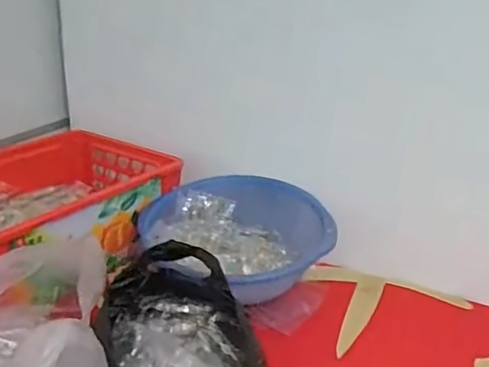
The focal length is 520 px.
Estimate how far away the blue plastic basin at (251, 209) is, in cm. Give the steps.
Endpoints: (135, 239), (337, 239)
Actual size ~ 29.0 cm
Apparent size = 337 - 135 = 202 px
Depth = focal length * actual size / apparent size = 520 * 29.0 / 202 = 74.7 cm
